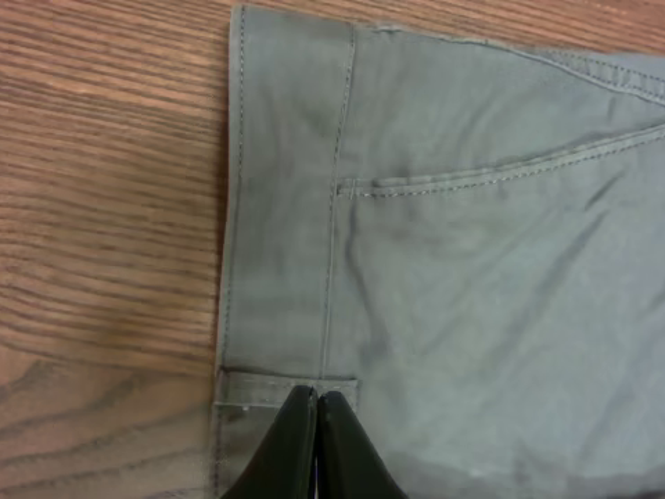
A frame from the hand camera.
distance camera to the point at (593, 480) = 179 millimeters
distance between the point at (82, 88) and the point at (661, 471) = 265 millimeters
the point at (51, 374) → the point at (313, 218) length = 102 millimeters
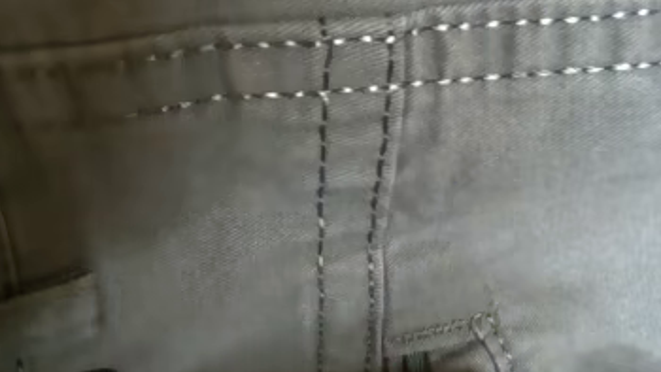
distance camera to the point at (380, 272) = 96 millimeters
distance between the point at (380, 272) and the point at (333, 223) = 11 millimeters
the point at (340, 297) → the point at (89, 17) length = 55 millimeters
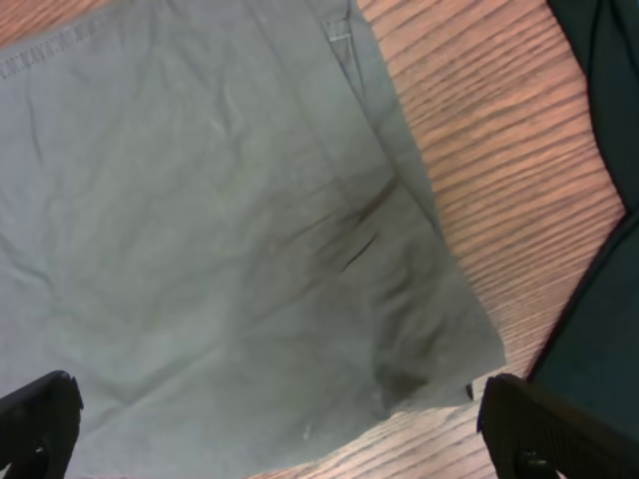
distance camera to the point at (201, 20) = 240 millimeters
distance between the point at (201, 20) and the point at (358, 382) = 229 millimeters
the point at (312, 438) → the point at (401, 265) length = 119 millimeters
